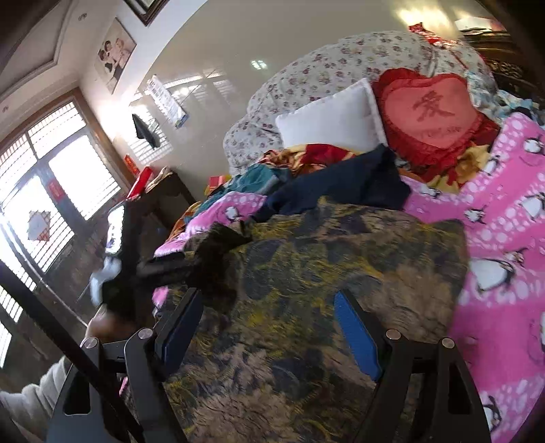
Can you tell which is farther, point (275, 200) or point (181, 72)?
point (181, 72)

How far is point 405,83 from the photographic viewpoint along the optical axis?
0.441 metres

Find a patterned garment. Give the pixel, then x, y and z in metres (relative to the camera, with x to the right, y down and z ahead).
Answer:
[341, 259], at (0.073, 0.025, 0.203)

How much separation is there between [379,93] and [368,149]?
0.760 feet

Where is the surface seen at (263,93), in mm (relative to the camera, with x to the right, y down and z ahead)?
(-24, -630, 784)

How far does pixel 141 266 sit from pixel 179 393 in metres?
0.181

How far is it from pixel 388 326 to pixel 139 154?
2.506 m

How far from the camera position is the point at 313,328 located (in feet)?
0.597

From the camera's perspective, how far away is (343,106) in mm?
562

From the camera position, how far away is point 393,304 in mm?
141

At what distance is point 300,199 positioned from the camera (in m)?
0.370

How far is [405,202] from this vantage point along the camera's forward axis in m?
0.297

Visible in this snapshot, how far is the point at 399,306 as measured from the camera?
137 mm

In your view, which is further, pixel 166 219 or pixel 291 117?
pixel 166 219

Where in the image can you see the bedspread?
[504, 218]

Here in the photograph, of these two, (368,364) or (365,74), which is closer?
(368,364)

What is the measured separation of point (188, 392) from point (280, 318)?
0.168 m

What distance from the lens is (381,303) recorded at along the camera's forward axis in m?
0.150

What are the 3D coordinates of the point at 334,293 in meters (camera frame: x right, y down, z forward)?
(0.061, 0.055, 0.184)
